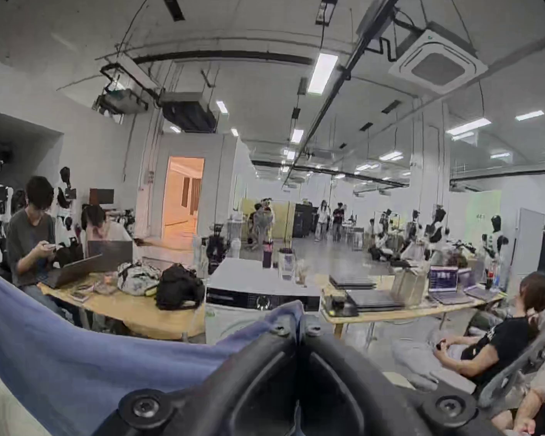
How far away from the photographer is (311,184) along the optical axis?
7634mm

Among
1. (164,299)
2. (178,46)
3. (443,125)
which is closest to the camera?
(164,299)

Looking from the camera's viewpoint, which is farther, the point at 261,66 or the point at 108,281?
the point at 261,66

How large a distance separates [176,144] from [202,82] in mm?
2300

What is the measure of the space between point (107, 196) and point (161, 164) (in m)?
1.832

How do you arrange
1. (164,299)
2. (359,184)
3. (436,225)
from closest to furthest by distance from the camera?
1. (164,299)
2. (436,225)
3. (359,184)

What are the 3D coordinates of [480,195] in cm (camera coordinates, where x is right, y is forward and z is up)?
(435.6, 318.9, 51.9)

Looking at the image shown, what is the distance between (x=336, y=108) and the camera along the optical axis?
6.972m

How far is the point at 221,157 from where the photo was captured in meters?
5.801

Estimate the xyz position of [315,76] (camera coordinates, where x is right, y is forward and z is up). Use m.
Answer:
(0.641, 3.007, 2.288)

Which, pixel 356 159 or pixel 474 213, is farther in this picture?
pixel 356 159

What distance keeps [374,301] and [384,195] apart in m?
6.378

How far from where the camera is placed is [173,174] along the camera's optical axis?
6023 mm

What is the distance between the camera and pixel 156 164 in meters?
5.630

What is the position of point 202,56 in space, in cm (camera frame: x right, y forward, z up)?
(-123.7, 293.5, 269.6)

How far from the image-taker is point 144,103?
180.04 inches

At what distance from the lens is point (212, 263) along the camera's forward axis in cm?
229.5

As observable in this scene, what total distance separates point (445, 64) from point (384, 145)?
18.357 ft

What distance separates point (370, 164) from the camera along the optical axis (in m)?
7.108

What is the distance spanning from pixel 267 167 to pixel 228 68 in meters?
3.686

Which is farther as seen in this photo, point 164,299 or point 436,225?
point 436,225

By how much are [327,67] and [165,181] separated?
196.11 inches

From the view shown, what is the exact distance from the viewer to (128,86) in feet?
12.684
